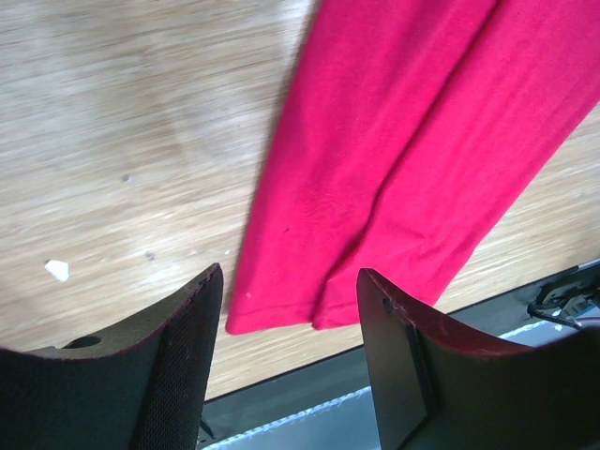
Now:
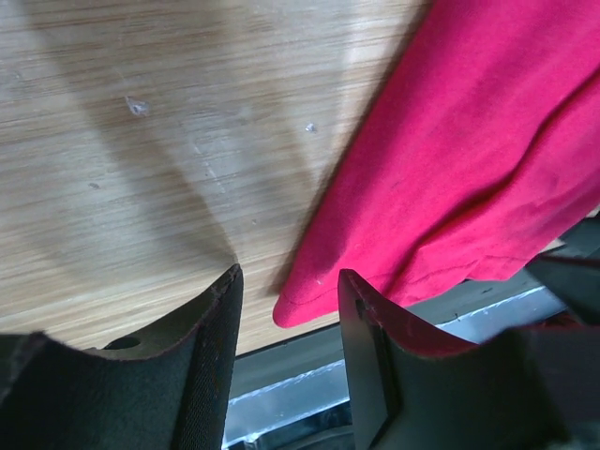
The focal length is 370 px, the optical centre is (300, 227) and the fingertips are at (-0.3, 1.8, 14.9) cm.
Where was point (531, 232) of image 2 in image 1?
[428, 276]
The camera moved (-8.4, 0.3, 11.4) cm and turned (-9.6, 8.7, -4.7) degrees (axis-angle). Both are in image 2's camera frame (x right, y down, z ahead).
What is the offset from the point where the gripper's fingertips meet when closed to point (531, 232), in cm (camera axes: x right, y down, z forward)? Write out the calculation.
Match in image 1: (428, 276)
Lens distortion: small
Without the rotation = (428, 276) rotated by (9.6, -8.7, 4.7) degrees = (365, 221)
Shift in x = 365 - 531 = -166 px
Pixels from centre = 365 - 300 = 65 px
Depth = (focal length × move right - pixels from centre × move ahead) / shift = (370 × (-8.4) - 65 × 11.4) / (-166) = (-3108 - 741) / (-166) = -3849 / (-166) = 23.2 cm
Right of the camera = (x - centre x) × depth / focal length = (531 - 300) × 23.2 / 370 = 14.5 cm
Down from the camera = (y - centre y) × depth / focal length = (232 - 227) × 23.2 / 370 = 0.3 cm
Offset = (right, down, depth) - fingertips = (14.5, 0.3, 23.2) - (-0.3, 1.8, 14.9) = (14.8, -1.5, 8.3) cm
If I closed now, would that point be between the fingertips? no
